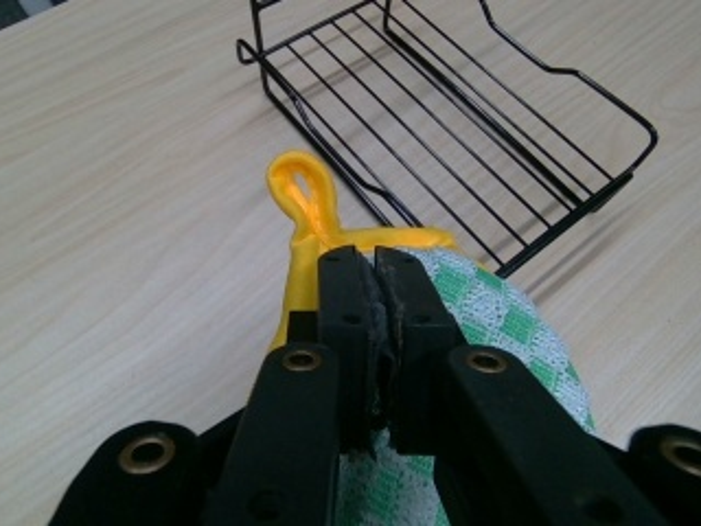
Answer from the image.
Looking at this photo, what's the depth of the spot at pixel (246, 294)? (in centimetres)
26.2cm.

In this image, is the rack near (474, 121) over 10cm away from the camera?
Yep.

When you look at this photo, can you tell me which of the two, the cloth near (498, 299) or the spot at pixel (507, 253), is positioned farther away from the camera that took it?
The spot at pixel (507, 253).

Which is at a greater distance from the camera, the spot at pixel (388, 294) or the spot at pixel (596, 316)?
The spot at pixel (596, 316).

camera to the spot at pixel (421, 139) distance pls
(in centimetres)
31.3cm.

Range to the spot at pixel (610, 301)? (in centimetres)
27.5cm.

